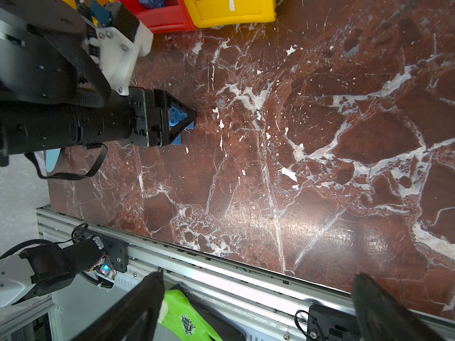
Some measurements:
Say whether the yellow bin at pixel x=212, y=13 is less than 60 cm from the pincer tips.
Yes

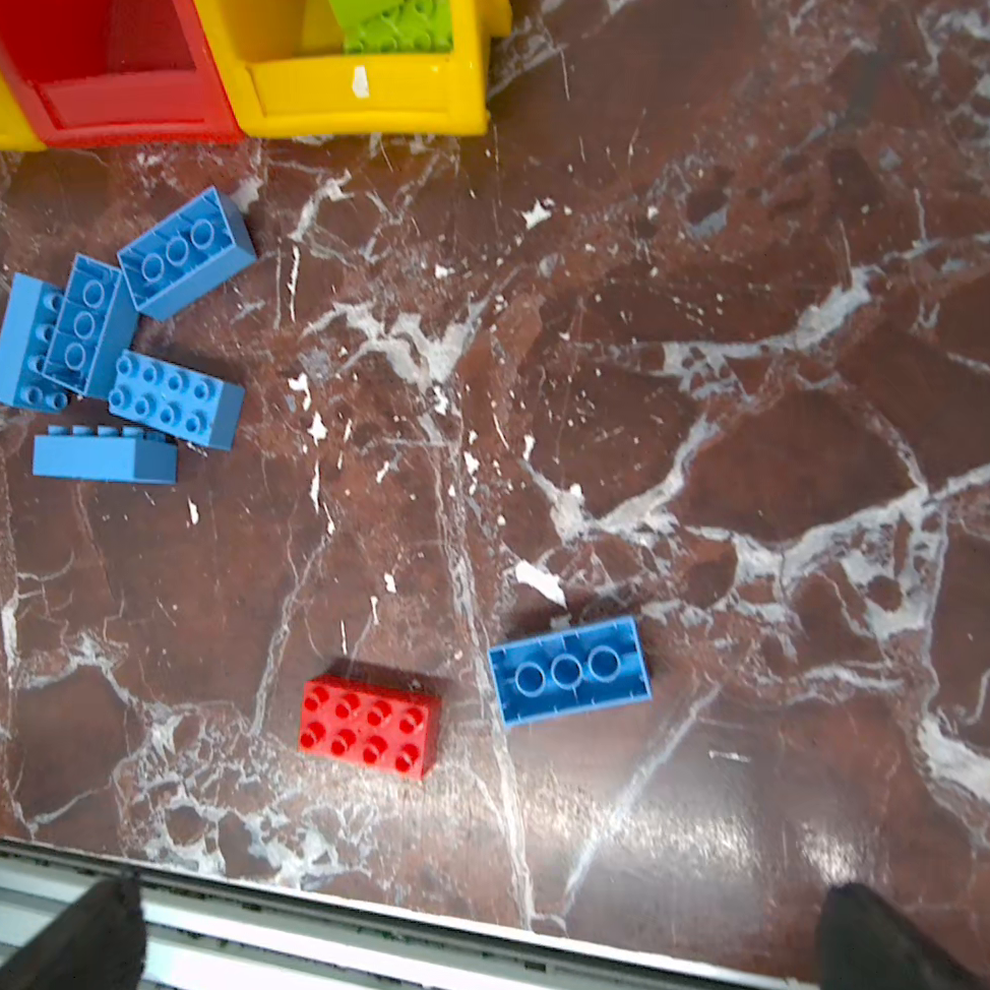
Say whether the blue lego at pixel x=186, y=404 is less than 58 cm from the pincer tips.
Yes

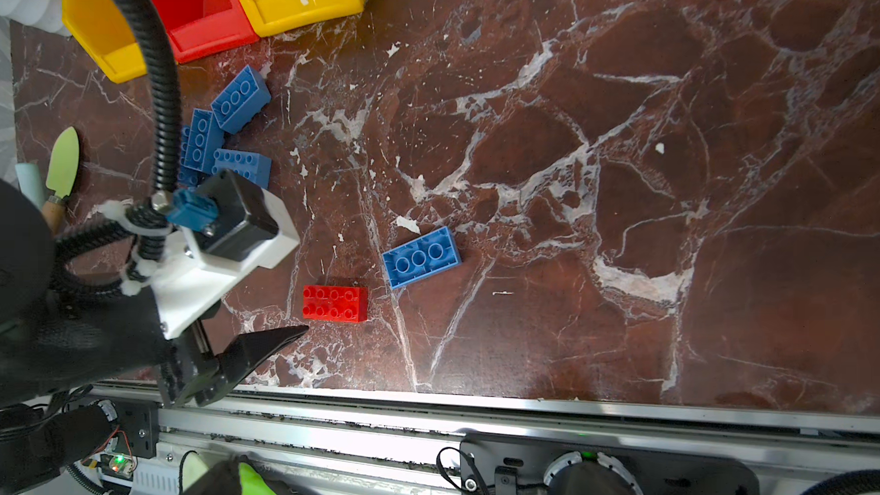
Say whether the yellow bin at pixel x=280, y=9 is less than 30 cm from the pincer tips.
No

